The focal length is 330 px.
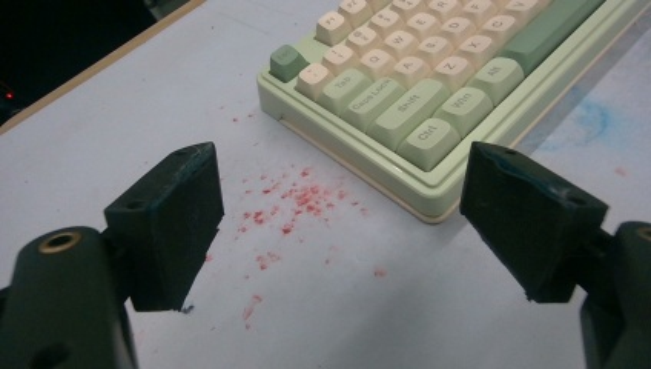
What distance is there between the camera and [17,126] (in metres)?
0.339

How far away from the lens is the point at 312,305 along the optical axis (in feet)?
0.469

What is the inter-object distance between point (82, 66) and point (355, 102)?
5.762 ft

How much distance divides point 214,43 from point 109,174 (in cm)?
15.9

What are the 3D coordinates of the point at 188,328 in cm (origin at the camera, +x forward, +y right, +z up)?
(15.3, -6.3, -6.6)

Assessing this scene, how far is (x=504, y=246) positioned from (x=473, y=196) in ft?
0.057

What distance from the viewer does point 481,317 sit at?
0.399ft

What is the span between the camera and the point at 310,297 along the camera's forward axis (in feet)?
0.475

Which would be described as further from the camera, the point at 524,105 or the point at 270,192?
the point at 270,192

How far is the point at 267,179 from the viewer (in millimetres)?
194

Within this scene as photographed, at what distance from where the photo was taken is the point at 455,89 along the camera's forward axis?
15.8 cm

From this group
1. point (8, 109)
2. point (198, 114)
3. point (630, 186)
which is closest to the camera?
point (630, 186)

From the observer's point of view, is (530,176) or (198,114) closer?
(530,176)

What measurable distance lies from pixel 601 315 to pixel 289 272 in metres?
0.116

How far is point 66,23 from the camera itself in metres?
1.342

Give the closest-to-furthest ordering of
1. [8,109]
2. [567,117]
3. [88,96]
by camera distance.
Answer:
[567,117] → [88,96] → [8,109]

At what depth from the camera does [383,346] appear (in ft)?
0.412

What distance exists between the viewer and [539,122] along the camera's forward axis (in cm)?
16.3

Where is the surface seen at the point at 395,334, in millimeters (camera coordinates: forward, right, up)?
(127, 26, -57)

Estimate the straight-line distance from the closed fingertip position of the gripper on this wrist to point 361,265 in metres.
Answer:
0.057

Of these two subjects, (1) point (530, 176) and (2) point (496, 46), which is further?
(2) point (496, 46)

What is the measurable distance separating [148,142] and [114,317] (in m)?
0.232

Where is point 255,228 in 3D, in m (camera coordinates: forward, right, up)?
(0.176, -0.037, -0.023)

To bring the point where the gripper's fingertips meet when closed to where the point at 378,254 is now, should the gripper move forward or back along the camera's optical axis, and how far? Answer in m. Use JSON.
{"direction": "forward", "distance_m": 0.040}

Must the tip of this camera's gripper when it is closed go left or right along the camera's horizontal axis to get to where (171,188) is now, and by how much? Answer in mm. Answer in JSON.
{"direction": "left", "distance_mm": 41}

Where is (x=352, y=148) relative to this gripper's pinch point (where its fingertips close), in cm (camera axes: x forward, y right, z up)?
(5.2, 0.8, 1.3)

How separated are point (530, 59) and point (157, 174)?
0.538 feet
